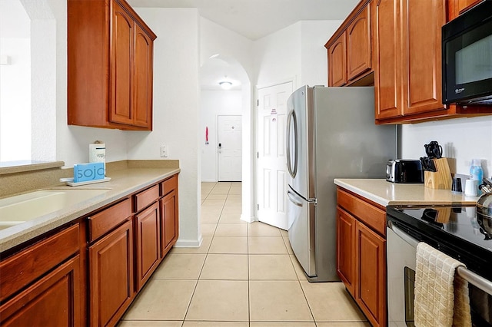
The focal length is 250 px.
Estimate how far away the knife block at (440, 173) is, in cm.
161.2
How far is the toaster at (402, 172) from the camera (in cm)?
183.5
